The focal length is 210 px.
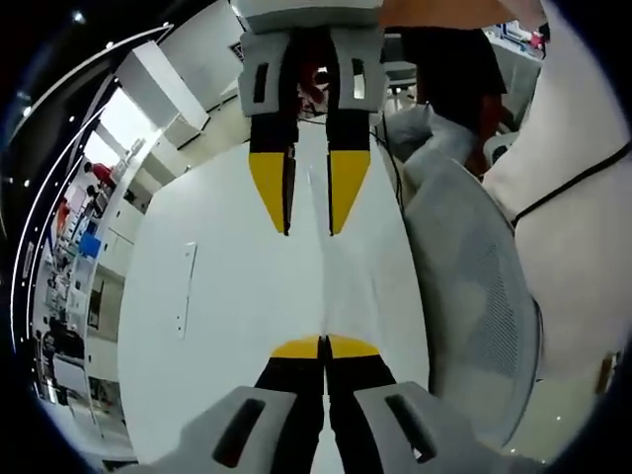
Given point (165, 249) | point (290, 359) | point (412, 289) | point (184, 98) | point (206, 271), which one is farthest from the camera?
point (184, 98)

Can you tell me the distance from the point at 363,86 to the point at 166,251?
80.8 cm

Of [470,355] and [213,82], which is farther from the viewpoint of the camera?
[213,82]

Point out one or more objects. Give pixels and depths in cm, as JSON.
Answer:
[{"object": "zip bag", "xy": [346, 281], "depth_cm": 38.1}, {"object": "chair", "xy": [469, 297], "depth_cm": 25.0}, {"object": "counter", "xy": [227, 297], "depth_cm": 44.5}]

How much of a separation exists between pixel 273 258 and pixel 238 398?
16.29 inches

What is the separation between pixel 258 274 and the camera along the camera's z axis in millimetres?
448

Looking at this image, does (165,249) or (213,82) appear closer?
(165,249)

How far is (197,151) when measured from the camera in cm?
283.8

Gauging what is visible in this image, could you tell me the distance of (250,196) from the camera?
0.580m

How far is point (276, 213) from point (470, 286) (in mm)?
297

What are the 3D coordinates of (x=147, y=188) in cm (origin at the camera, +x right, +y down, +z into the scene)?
(-266.4, -75.0, 231.2)

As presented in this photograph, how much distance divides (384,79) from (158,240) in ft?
3.043

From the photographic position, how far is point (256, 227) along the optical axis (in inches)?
20.25

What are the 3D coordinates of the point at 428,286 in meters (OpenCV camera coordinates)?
(0.192, 0.090, 0.336)

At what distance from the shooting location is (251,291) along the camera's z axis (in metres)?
0.433

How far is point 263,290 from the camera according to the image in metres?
0.425

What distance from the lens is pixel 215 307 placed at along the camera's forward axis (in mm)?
441

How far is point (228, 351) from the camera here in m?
0.381
